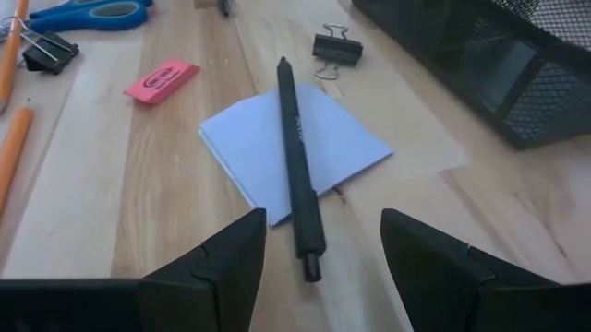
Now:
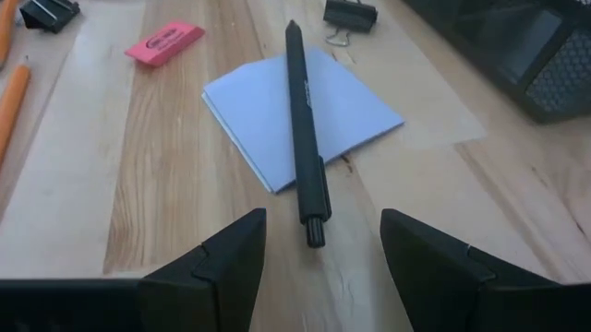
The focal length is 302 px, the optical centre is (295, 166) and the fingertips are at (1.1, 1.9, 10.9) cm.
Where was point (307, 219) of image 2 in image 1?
[304, 253]
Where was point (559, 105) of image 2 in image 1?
[534, 133]
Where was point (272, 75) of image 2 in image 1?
[266, 111]
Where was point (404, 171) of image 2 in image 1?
[394, 200]
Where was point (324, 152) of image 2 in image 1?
[318, 185]
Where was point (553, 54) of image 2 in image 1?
[528, 84]
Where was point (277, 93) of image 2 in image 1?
[271, 128]
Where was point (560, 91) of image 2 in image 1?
[535, 120]
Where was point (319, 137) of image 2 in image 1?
[311, 171]
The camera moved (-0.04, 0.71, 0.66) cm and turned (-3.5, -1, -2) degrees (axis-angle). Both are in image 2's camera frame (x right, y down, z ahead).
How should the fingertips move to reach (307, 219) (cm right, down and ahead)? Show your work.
Same point in image 1: (304, 253)
Lens distortion: small
Corrected for the turn = (304, 253) rotated by (3.5, 1, 2) degrees = (306, 234)
Parallax in y = 234 - 219 = 15 px
Pixels from centre = 234 - 166 = 68 px
Depth = (focal length * move down - pixels from centre * move ahead) / parallax = (302 * 0.71 - 68 * 0.66) / 15 = (214.42 - 44.88) / 15 = 169.54 / 15 = 11.3 cm
Right of the camera = (x - centre x) * depth / focal length = (307 - 295) * 11.3 / 302 = 0.4 cm
Down from the camera = (y - centre y) * depth / focal length = (219 - 166) * 11.3 / 302 = 2.0 cm
From the fingertips = (right, down, depth) - fingertips = (0.4, 2.0, 11.3) - (1.1, 1.9, 10.9) = (-0.7, 0.1, 0.4) cm
Between the fingers? yes
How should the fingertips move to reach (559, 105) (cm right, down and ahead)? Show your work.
Same point in image 1: (534, 133)
Lens distortion: small
Corrected for the turn = (534, 133) rotated by (3.5, 1, 2) degrees = (546, 122)
Parallax in y = 122 - 105 = 17 px
Pixels from centre = 122 - 166 = -44 px
Depth = (focal length * move down - pixels from centre * move ahead) / parallax = (302 * 0.71 - (-44) * 0.66) / 17 = (214.42 - (-29.04)) / 17 = 243.46 / 17 = 14.3 cm
Right of the camera ≈ 12.7 cm
Down from the camera ≈ -2.9 cm
From the fingertips = (right, down, depth) - fingertips = (12.7, -2.9, 14.3) - (1.1, 1.9, 10.9) = (11.6, -4.8, 3.4) cm
Between the fingers? no
